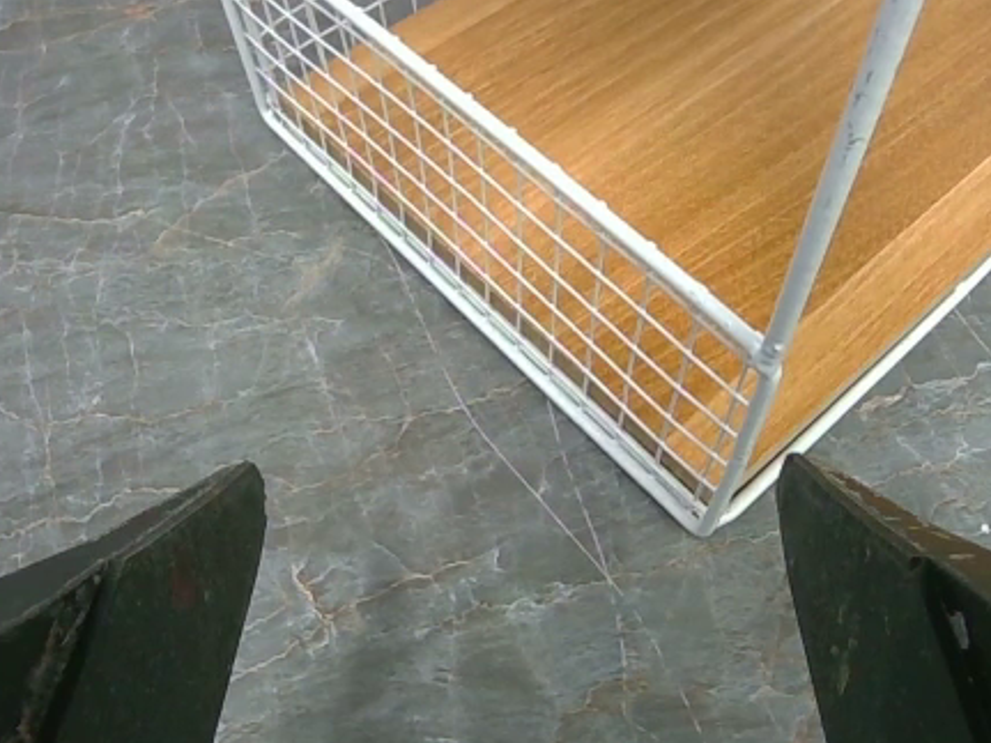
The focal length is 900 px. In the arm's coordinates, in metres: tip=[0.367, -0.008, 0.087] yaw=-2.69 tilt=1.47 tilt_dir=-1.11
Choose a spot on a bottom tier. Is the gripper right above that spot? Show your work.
Bottom tier: at (672, 47)
Going straight down, the gripper lands at: (533, 627)
Gap right in the picture ≈ 0.047 m
Gap up in the picture ≈ 0.185 m
Picture right, in the arm's axes = (cos(yaw), sin(yaw)) = (cos(-2.69), sin(-2.69)) = (-0.900, -0.436)
Picture up, in the arm's axes = (-sin(yaw), cos(yaw)) = (0.436, -0.900)
Move = gap right * picture right + gap up * picture up = 0.047 * (-0.900, -0.436) + 0.185 * (0.436, -0.900) = (0.038, -0.187) m
New position = tip + move = (0.367, -0.008) + (0.038, -0.187) = (0.405, -0.195) m
Length of the move = sqrt(0.038^2 + (-0.187)^2) = 0.191 m
Lined up (within 0.02 m)? 0.191 >= 0.02, so no
